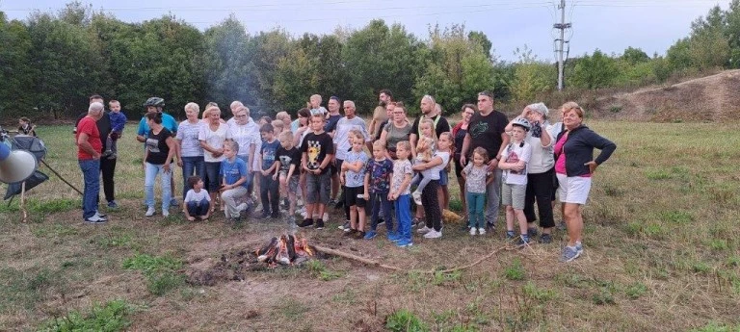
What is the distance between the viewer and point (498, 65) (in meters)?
50.2

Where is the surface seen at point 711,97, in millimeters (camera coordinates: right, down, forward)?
(20012, -4008, 31500)

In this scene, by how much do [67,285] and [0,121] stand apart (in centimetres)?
3508

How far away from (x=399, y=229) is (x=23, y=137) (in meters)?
4.98

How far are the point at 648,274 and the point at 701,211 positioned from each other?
3.53 metres

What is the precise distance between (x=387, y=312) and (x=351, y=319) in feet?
1.05

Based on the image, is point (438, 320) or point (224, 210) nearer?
point (438, 320)

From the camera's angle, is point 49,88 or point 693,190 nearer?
point 693,190

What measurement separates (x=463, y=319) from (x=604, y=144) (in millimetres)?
2660

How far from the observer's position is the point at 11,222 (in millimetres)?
7961

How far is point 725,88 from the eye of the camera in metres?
32.2

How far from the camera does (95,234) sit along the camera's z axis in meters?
7.34

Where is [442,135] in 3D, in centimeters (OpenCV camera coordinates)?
(96, -41, 710)

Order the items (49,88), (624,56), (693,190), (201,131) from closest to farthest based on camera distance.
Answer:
1. (201,131)
2. (693,190)
3. (49,88)
4. (624,56)

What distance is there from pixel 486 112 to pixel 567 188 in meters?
1.57

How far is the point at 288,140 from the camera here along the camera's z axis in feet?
25.6

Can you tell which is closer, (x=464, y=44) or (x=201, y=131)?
(x=201, y=131)

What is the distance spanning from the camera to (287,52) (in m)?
40.3

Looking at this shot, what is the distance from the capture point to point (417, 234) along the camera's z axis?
23.8 ft

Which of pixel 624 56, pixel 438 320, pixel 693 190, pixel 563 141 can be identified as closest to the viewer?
pixel 438 320

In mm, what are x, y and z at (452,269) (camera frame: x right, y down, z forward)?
(853, 1077, 5566)

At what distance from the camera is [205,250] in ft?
21.7

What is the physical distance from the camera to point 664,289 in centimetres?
496
